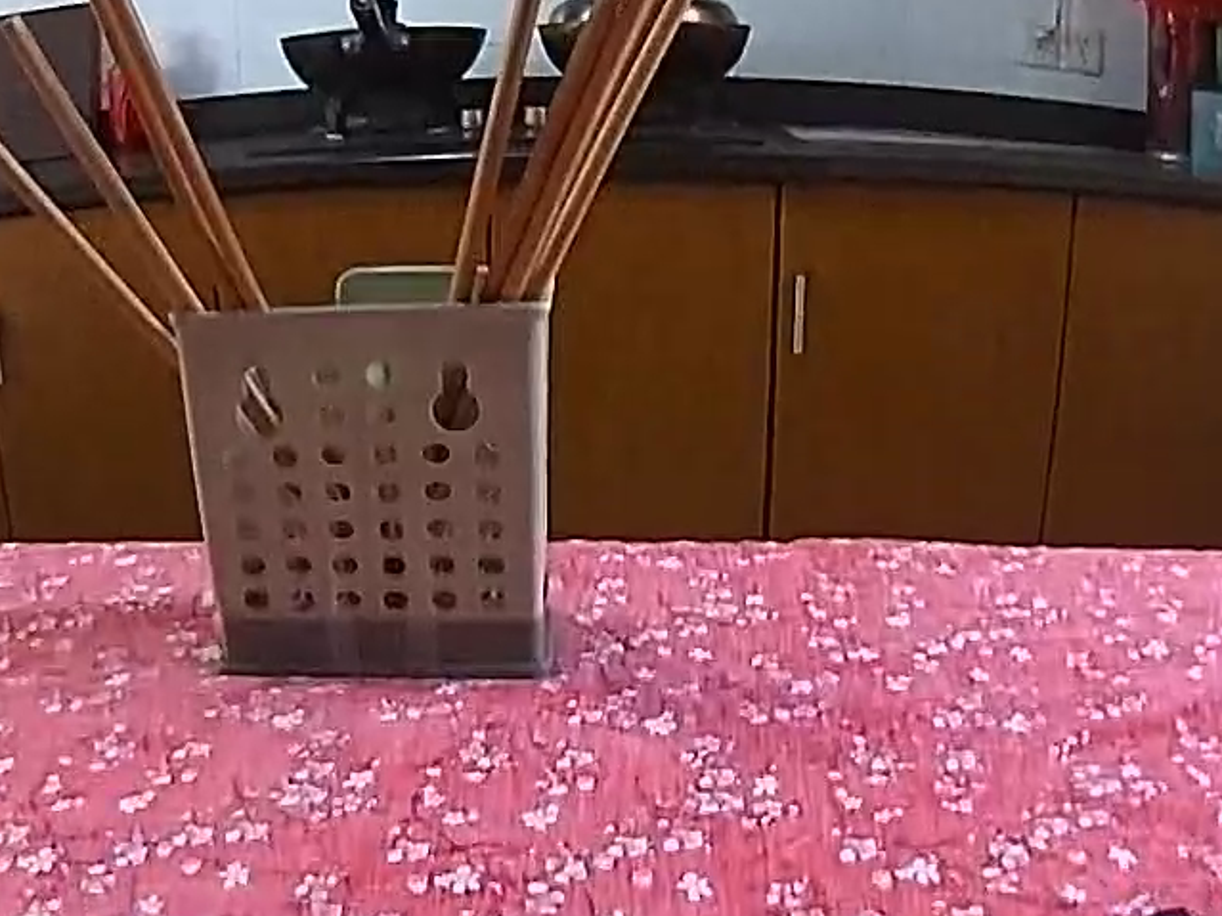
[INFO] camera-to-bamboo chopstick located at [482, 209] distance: 0.361 m.
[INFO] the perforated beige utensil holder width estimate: 0.128 m.
